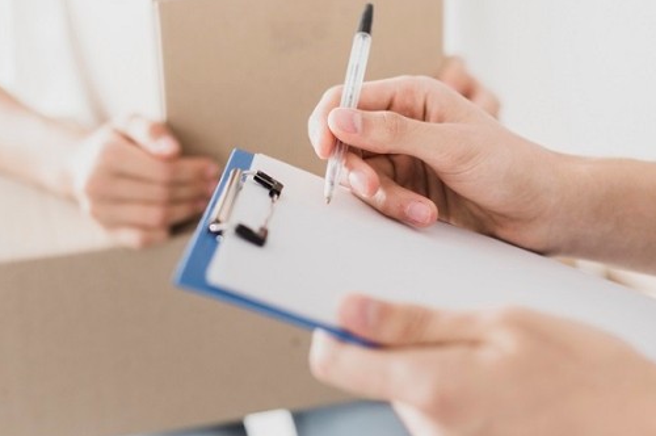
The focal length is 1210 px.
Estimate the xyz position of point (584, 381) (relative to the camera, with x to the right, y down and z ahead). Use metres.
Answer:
(0.11, 0.07, 0.50)

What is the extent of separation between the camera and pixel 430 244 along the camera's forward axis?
2.18 feet

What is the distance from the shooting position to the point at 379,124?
71 cm

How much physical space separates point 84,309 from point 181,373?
10 centimetres

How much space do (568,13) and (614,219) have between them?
0.56 meters

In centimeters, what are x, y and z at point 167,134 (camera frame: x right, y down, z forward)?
(-13, -7, 96)

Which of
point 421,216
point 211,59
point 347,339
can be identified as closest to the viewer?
point 347,339

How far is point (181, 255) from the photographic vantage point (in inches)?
39.0

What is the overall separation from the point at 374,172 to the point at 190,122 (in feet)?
0.96

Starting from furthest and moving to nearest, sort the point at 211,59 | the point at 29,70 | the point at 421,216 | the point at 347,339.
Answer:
1. the point at 29,70
2. the point at 211,59
3. the point at 421,216
4. the point at 347,339

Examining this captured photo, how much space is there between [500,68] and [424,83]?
0.74 meters

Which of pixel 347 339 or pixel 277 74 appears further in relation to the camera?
pixel 277 74

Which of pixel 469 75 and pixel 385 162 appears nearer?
pixel 385 162

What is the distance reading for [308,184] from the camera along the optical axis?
0.70 m

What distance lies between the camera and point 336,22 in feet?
3.16

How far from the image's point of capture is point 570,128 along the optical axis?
136 cm

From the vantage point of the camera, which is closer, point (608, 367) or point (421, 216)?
point (608, 367)

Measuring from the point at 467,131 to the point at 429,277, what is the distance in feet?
0.58

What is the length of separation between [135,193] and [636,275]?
554mm

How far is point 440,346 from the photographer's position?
50 centimetres

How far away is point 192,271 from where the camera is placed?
0.50 metres

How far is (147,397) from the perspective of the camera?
3.31ft

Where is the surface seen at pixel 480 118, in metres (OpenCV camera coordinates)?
(0.10, -0.06, 0.78)
